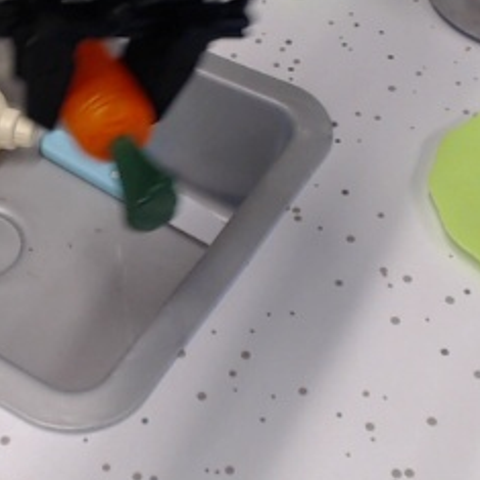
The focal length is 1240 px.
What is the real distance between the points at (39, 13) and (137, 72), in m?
0.061
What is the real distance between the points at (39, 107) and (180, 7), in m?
0.059
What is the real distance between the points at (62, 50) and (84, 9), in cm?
1.8
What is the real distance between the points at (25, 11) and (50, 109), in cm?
4.0
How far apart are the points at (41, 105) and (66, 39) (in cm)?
3.3
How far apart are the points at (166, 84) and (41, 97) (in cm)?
4.4
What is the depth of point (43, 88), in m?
0.417
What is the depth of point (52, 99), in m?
0.423
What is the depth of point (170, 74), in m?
0.428
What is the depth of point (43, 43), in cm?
40.0
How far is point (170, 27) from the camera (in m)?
0.419
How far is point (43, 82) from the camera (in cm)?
41.5
